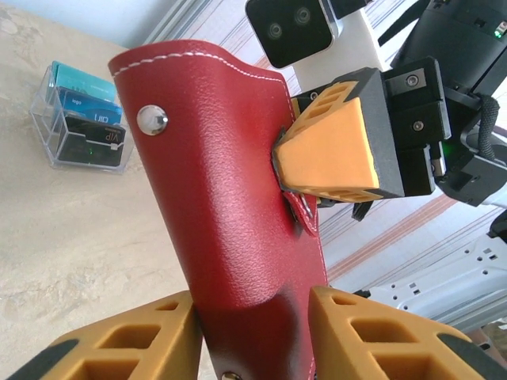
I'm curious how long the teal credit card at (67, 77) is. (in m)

approx. 0.087 meters

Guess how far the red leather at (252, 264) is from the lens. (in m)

approx. 0.082 meters

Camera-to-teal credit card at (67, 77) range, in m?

approx. 0.399 meters

